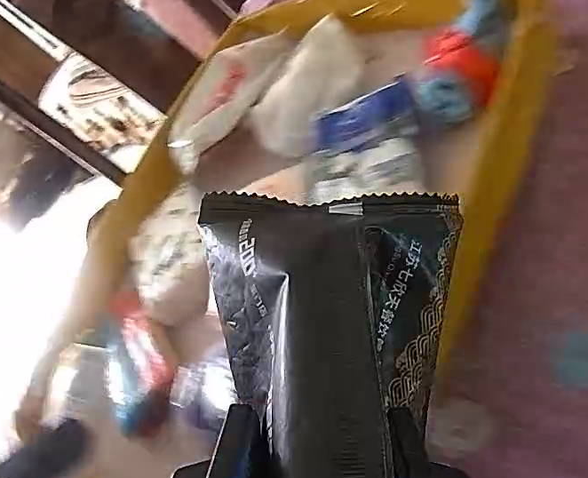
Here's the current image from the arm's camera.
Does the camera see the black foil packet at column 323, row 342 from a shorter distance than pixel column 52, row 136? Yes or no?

yes

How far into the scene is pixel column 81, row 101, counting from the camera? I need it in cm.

roughly 215.8 cm

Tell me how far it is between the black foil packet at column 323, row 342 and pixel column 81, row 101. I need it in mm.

roughly 2328 mm

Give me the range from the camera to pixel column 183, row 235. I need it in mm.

roughly 292 mm

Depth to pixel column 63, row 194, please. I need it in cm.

roughly 270.1 cm

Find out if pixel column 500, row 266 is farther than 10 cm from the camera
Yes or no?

yes

